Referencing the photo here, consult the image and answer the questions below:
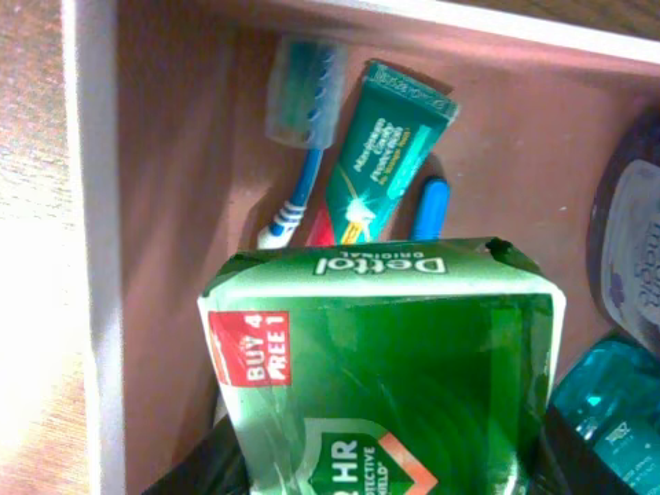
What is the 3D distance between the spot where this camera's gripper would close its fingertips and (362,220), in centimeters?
7.9

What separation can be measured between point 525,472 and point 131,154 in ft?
0.32

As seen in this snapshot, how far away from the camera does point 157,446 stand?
144mm

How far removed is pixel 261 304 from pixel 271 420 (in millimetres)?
18

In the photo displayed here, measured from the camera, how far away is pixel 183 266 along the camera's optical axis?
144 mm

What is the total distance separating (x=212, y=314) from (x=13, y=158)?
170 mm

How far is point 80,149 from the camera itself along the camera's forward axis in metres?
0.08

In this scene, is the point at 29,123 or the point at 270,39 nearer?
the point at 270,39

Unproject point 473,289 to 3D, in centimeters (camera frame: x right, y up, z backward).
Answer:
(2.0, -0.6, -6.0)

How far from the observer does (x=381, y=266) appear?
0.220ft

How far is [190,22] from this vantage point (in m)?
0.12

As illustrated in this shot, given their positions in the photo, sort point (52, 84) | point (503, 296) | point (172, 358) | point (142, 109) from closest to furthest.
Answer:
point (503, 296)
point (142, 109)
point (172, 358)
point (52, 84)

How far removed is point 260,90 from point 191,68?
0.04 meters

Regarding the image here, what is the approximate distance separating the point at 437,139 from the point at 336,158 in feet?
0.13

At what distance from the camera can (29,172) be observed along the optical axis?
188mm

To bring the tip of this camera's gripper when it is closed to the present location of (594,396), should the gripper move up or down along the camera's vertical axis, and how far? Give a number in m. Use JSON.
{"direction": "down", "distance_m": 0.025}

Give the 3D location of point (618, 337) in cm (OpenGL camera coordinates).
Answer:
(12.2, -3.8, -17.9)

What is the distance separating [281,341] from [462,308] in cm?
2.6

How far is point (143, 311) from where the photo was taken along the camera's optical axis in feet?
0.39

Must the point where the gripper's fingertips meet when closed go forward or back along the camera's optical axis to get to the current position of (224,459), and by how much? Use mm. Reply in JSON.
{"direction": "back", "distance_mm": 30}

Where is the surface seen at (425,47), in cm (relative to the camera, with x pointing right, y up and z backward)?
(3.2, 6.7, -14.6)

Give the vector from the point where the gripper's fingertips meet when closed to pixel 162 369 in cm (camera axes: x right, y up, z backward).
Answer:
(-5.8, -0.2, -4.5)

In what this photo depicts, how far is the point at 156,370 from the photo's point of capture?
13.3 cm

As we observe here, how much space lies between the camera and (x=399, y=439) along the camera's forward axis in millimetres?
66

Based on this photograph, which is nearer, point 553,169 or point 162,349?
point 162,349

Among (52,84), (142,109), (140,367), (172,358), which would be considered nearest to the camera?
(142,109)
